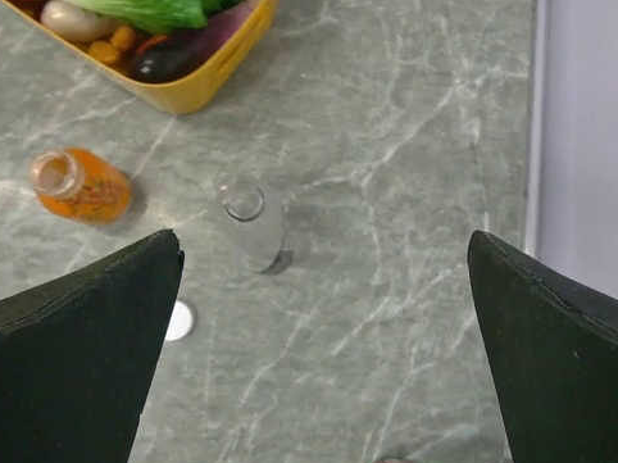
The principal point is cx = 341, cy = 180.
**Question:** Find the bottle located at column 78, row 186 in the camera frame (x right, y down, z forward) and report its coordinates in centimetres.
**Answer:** (-22.0, 0.5, 42.1)

